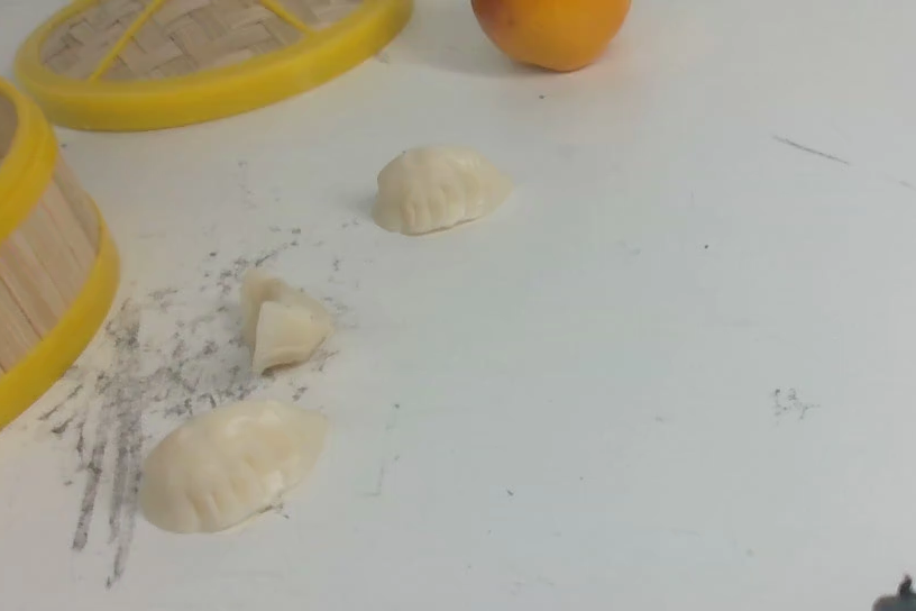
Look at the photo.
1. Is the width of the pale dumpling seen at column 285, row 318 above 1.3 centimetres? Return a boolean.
True
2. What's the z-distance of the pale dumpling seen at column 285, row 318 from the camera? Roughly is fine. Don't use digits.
Thirty-three centimetres
